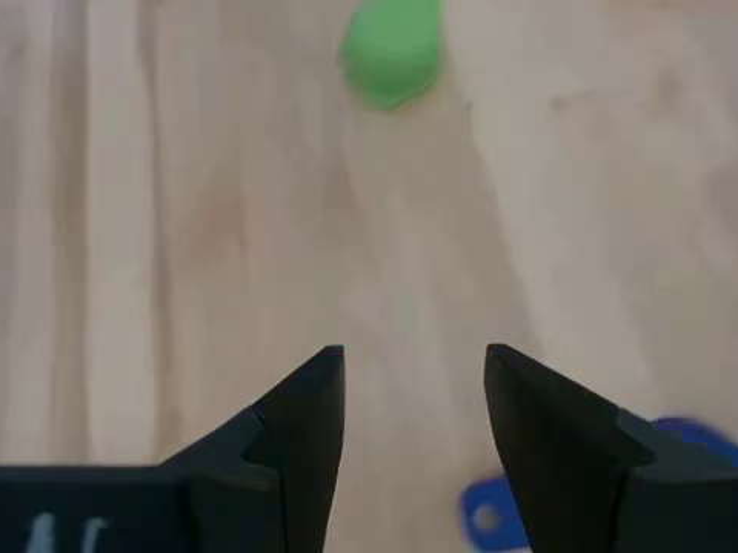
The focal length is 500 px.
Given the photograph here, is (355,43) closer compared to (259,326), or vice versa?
(259,326)

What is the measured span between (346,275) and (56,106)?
22.8cm

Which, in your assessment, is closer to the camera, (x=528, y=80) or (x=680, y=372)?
(x=680, y=372)

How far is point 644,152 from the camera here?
0.272 m

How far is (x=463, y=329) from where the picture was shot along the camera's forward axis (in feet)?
0.822

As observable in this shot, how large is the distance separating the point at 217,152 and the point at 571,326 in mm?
220

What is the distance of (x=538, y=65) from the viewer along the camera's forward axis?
0.972ft

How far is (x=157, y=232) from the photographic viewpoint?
284mm

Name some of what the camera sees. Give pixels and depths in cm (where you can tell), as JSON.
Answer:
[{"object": "green cup", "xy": [392, 48], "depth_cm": 27.5}, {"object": "dark blue cup", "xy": [711, 437]}]

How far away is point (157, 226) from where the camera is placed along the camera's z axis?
28.5 cm

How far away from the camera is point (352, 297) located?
0.261 m

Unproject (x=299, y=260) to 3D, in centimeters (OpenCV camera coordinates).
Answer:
(-3.8, -0.9, 27.0)

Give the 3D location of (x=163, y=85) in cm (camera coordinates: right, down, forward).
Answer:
(-13.2, -12.3, 31.7)

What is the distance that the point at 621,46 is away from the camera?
0.969 ft

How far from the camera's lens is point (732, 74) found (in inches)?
11.12

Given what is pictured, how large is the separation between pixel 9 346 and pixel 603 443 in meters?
0.308

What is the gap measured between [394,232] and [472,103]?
9.3 cm

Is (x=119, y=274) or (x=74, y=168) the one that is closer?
(x=119, y=274)
